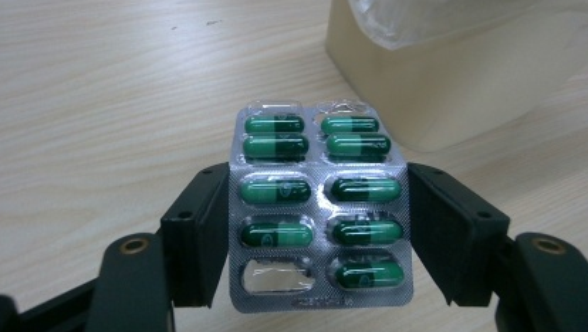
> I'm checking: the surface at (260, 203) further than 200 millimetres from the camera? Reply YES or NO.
NO
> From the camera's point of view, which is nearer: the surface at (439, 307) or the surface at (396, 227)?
the surface at (396, 227)
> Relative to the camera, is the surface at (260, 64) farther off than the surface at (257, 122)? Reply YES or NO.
YES
